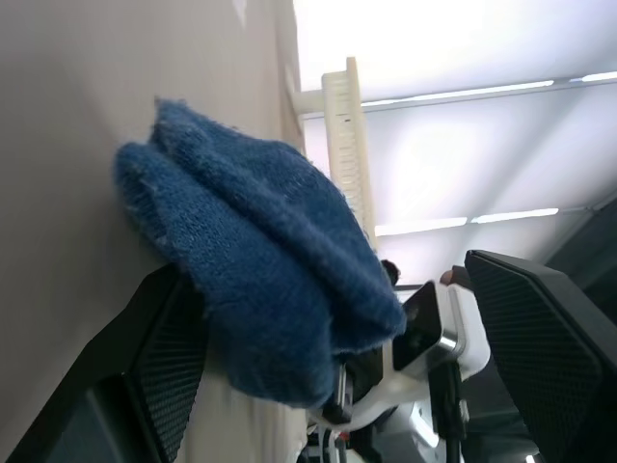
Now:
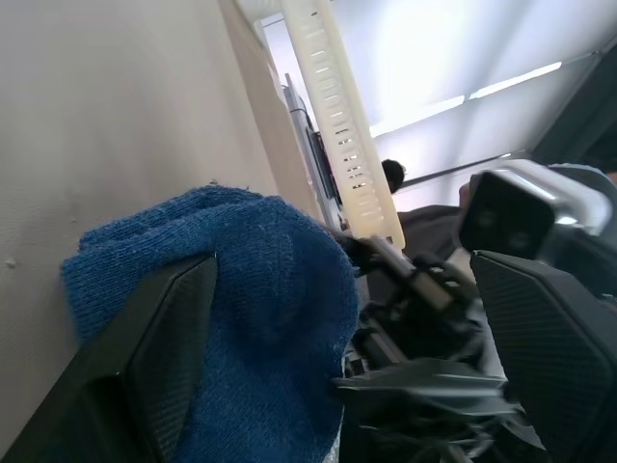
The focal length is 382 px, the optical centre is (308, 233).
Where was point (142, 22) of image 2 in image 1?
[236, 98]
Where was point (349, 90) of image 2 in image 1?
[364, 181]
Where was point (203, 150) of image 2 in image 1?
hidden
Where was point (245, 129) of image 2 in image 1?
hidden
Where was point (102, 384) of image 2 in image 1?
on the gripper
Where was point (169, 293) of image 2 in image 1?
on the gripper
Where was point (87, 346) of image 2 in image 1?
on the gripper
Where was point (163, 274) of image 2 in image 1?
on the gripper
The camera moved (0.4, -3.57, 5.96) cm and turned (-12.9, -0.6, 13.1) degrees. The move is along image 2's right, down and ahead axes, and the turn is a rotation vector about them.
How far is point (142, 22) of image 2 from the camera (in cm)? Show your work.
Match in image 1: (236, 98)
Lens distortion: small
Without the rotation = (236, 98) rotated by (12.9, 0.6, -13.1) degrees = (190, 15)
Shift in x = 190 - 142 = 48 px
Pixels from centre = 190 - 308 = -118 px
Depth = (focal length × move right - pixels from centre × move ahead) / shift = (382 × 0.4 - (-118) × 5.96) / 48 = (152.8 - (-703.28)) / 48 = 856.08 / 48 = 17.8 cm
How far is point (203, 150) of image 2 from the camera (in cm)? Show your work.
Match in image 1: hidden, so can't triangulate
Depth ≈ 19.6 cm
